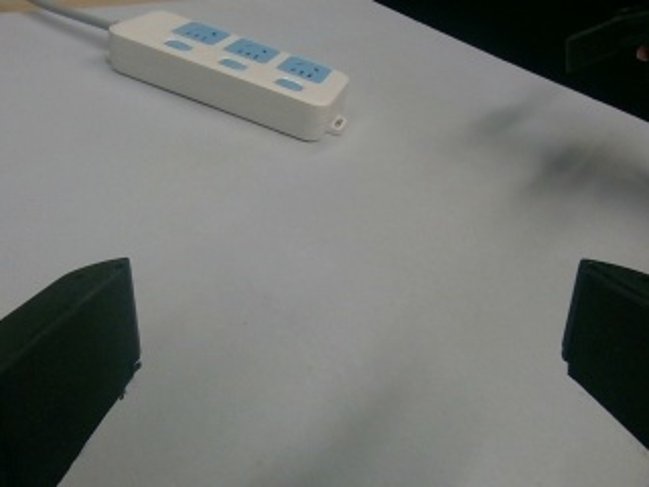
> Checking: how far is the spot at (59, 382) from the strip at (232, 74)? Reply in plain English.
The distance is about 26.2 cm.
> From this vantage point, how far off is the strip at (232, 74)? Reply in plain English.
29.1 cm or so.
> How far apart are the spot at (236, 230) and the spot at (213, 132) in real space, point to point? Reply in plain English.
It's about 9.2 cm.
